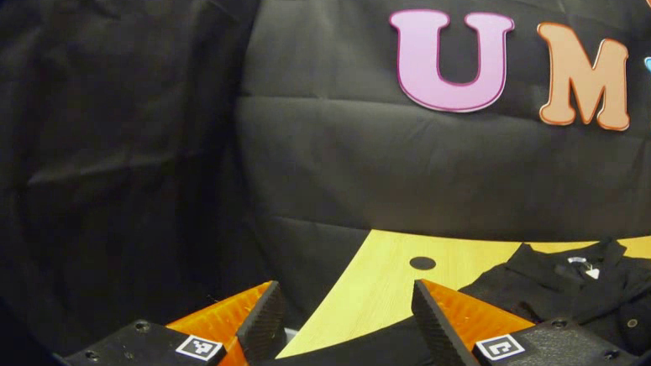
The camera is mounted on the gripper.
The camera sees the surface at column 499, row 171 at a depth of 0.54 m.
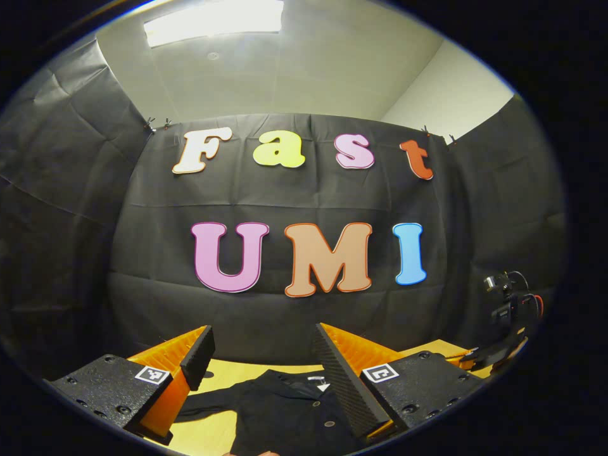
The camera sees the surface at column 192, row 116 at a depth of 1.86 m.
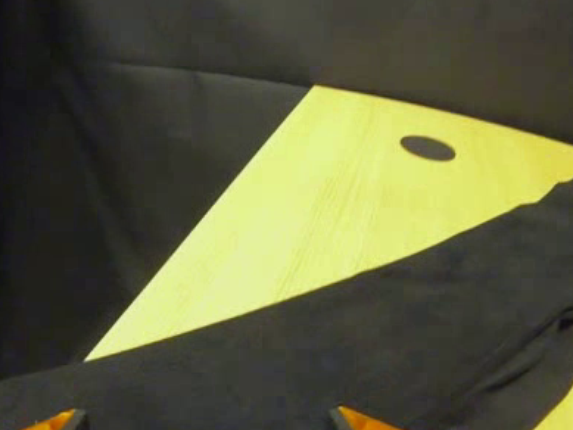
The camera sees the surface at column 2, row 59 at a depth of 0.48 m.
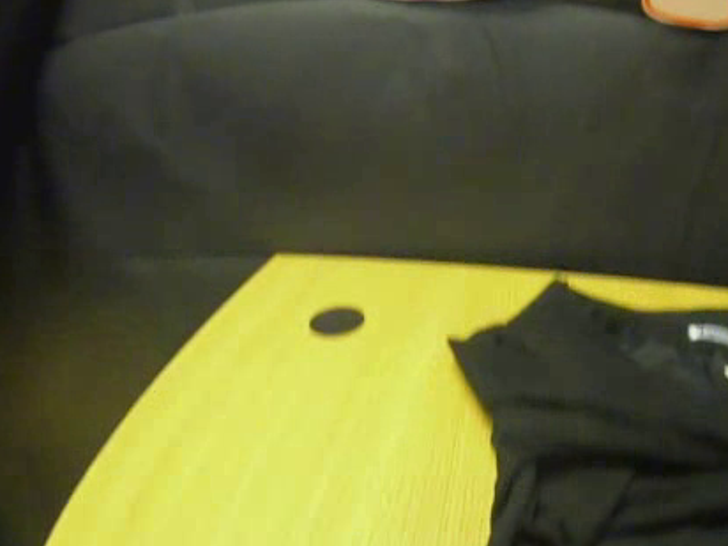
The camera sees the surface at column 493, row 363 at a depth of 0.42 m.
